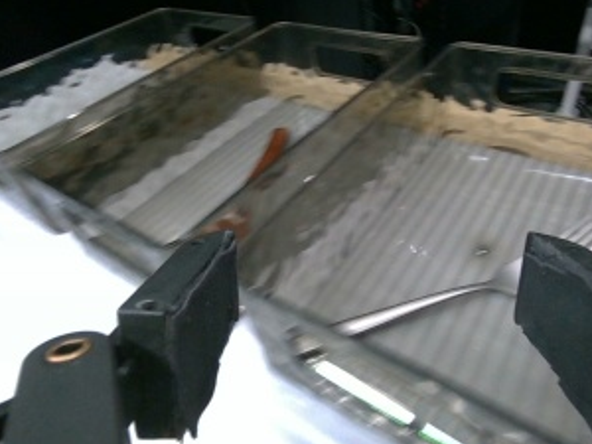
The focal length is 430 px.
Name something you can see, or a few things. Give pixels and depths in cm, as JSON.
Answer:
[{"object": "metal fork", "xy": [468, 289], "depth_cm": 24.0}]

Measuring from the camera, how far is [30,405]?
0.054 m

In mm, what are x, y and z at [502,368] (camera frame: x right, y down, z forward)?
(102, 72, 202)

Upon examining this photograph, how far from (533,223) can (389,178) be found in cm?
10.0

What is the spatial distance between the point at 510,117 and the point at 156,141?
11.01 inches

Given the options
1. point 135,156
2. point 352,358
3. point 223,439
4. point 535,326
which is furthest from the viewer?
point 135,156

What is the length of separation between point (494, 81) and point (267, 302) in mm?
258

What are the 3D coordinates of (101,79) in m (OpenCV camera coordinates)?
(-0.210, -0.155, 0.487)

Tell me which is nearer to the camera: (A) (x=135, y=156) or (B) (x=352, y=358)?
(B) (x=352, y=358)

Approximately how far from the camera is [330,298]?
0.256 metres

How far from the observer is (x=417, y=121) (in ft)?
0.994

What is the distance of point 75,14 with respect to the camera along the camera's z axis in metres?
1.032

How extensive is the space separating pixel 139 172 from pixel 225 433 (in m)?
0.219

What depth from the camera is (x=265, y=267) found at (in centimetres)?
21.1

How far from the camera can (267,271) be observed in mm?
214

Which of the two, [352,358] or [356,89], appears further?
[356,89]

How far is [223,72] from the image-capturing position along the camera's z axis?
1.243ft

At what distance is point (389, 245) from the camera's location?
27.8 cm
